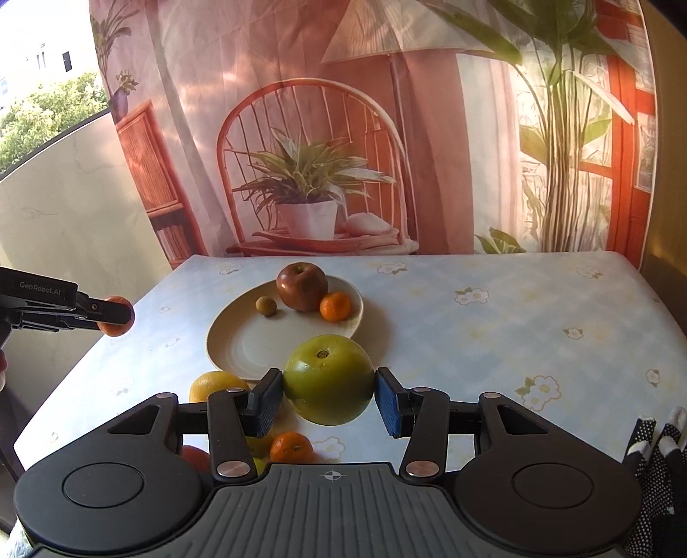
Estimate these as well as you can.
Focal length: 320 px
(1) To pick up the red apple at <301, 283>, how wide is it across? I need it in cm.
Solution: 6.4
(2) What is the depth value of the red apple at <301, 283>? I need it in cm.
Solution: 38.9
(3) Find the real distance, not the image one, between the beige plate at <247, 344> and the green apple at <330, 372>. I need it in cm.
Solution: 28.3
